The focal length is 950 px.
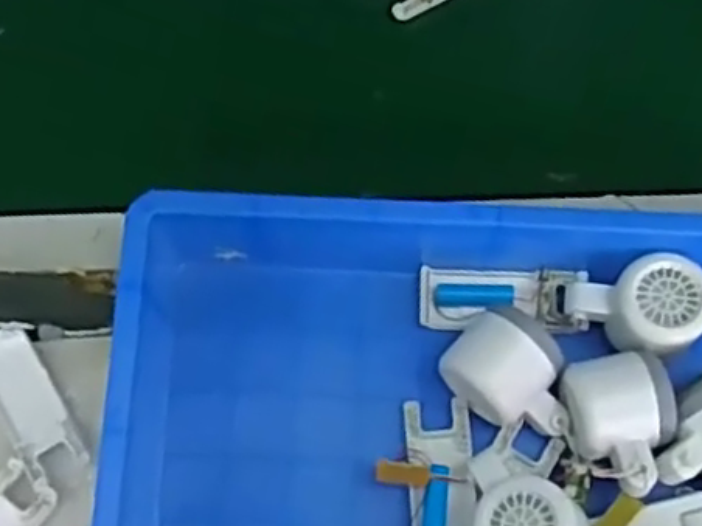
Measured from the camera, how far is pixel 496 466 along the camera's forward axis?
21.08 inches

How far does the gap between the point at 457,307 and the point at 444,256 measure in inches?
1.38

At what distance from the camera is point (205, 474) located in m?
0.568

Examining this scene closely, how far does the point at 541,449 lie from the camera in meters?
0.564

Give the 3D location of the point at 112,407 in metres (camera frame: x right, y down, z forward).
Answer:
(-0.129, 0.080, 0.511)

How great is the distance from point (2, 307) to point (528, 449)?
34.6cm

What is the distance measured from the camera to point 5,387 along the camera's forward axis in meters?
0.593

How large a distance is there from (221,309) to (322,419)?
0.315ft

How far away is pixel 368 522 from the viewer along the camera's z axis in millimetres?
551

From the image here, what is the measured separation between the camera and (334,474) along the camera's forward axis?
0.567 metres

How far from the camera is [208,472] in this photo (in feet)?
1.866

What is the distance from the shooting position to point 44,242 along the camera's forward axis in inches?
25.27

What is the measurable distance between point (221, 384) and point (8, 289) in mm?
154

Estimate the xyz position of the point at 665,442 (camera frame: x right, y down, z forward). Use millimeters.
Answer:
(182, 105, 532)

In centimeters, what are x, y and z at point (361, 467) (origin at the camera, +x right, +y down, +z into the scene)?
(0.7, 12.7, 56.6)

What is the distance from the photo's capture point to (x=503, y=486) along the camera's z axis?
51.2 cm
